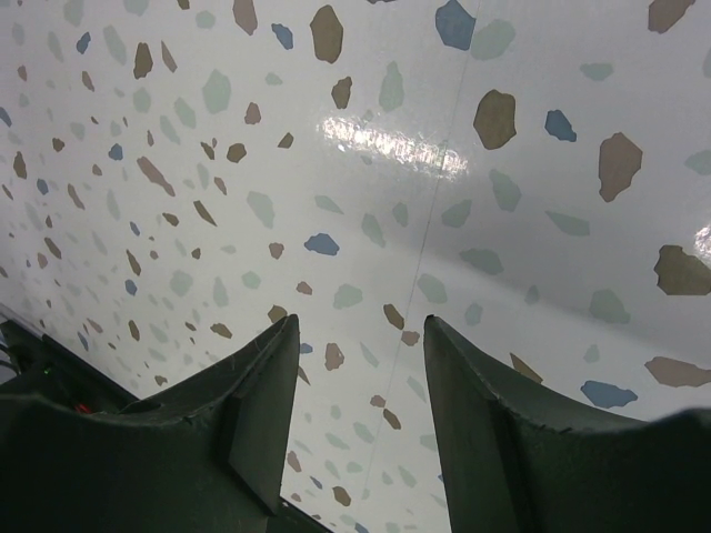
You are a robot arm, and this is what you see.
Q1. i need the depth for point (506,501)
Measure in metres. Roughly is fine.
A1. 0.06 metres.

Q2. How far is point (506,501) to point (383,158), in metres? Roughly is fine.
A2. 0.13 metres.

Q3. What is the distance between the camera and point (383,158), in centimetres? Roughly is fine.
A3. 17 centimetres.

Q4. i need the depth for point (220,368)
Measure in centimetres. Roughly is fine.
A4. 10 centimetres.

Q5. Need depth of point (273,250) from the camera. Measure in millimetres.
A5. 226 millimetres.

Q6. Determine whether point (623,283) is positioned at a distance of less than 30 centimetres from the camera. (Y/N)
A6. Y.

